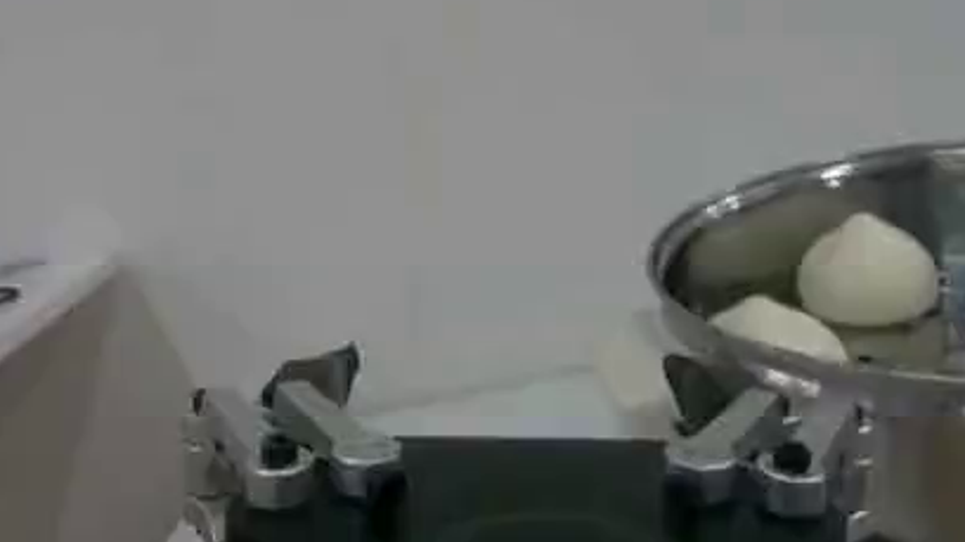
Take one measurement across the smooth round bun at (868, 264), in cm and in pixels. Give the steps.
Real size ~ 6.3 cm
Edges: (868, 214), (868, 325)
Apparent size = 325 - 214 = 111 px
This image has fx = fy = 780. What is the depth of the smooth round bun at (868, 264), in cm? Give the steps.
Depth = focal length * real size / apparent size = 780 * 6.3 / 111 = 44.3 cm
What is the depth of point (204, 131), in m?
0.742
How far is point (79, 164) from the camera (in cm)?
75.6
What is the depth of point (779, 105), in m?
0.707
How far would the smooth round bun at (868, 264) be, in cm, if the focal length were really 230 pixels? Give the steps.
Depth = focal length * real size / apparent size = 230 * 6.3 / 111 = 13.1 cm
